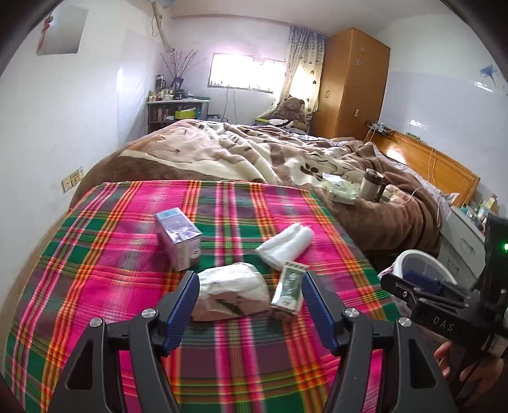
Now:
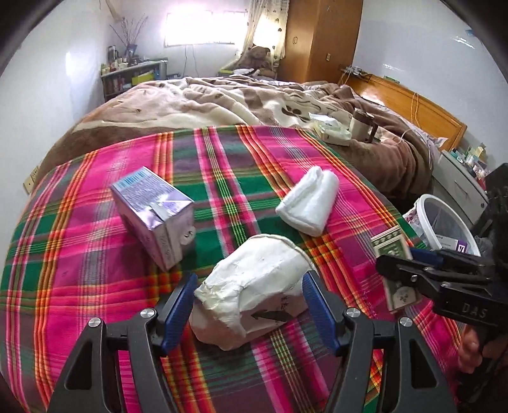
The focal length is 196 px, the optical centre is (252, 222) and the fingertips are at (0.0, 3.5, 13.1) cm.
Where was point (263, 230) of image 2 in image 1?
[245, 261]
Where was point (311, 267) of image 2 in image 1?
[262, 286]
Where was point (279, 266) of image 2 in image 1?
[240, 278]
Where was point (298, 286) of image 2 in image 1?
[250, 293]
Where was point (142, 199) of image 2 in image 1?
[173, 227]
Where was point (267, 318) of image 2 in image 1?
[227, 307]
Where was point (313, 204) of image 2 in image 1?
[283, 249]
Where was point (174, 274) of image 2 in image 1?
[182, 274]
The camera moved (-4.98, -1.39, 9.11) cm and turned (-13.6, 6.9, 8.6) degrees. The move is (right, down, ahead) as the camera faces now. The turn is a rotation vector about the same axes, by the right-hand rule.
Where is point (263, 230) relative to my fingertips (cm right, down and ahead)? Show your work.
Match in image 1: (245, 261)
Lens distortion: small
With the camera's turn undone = (245, 261) rotated by (13.6, -6.9, -8.6) degrees = (224, 217)
Parallax in x = 224 - 263 = -39 px
Pixels from centre = 224 - 252 = -28 px
Depth = (focal length × move right - pixels from centre × move ahead) / parallax = (196 × (-4.98) - (-28) × 9.11) / (-39) = (-976.08 - (-255.08)) / (-39) = -721 / (-39) = 18.5 cm
Right of the camera = (x - centre x) × depth / focal length = (263 - 252) × 18.5 / 196 = 1.0 cm
Down from the camera = (y - centre y) × depth / focal length = (230 - 222) × 18.5 / 196 = 0.8 cm
From the fingertips = (right, down, depth) - fingertips = (1.0, 0.8, 18.5) - (0.0, 3.5, 13.1) = (1.0, -2.7, 5.4) cm
If I closed now, would that point be between the fingertips? no
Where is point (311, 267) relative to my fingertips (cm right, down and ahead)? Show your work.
Match in image 1: (262, 286)
Lens distortion: small
With the camera's turn undone = (262, 286) rotated by (13.6, -6.9, -8.6) degrees = (244, 237)
Parallax in x = 244 - 311 = -67 px
Pixels from centre = 244 - 252 = -8 px
Depth = (focal length × move right - pixels from centre × move ahead) / parallax = (196 × (-4.98) - (-8) × 9.11) / (-67) = (-976.08 - (-72.88)) / (-67) = -903.2 / (-67) = 13.5 cm
Right of the camera ≈ 4.3 cm
Down from the camera ≈ 3.3 cm
From the fingertips = (right, down, depth) - fingertips = (4.3, 3.3, 13.5) - (0.0, 3.5, 13.1) = (4.3, -0.2, 0.4) cm
If I closed now, would that point be between the fingertips? maybe
